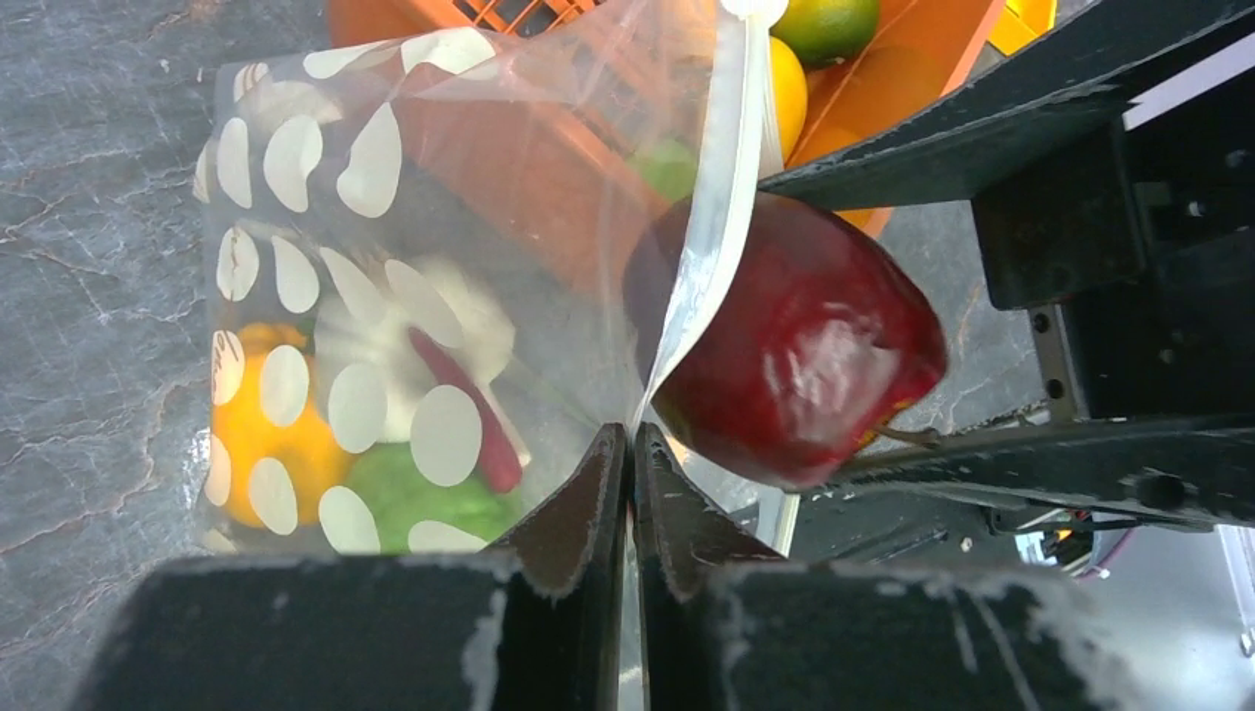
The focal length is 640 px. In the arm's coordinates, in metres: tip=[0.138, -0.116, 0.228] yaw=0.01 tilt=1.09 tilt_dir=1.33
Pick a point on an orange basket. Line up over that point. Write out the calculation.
Orange basket: at (873, 89)
Where the gripper would land: (459, 450)
Offset right in the image ~ 0.217 m
Offset up in the image ~ 0.211 m
Image right, in the arm's axes = (cos(yaw), sin(yaw)) = (cos(0.01), sin(0.01)) = (1.000, 0.010)
Image up, in the arm's axes = (-sin(yaw), cos(yaw)) = (-0.010, 1.000)
Move = offset right * image right + offset up * image up = 0.217 * (1.000, 0.010) + 0.211 * (-0.010, 1.000) = (0.215, 0.213) m
Target = tip + move = (0.138, -0.116) + (0.215, 0.213) = (0.353, 0.097) m
Length of the move = sqrt(0.215**2 + 0.213**2) = 0.303 m
Already lined up (within 0.02 m)? 0.303 >= 0.02, so no
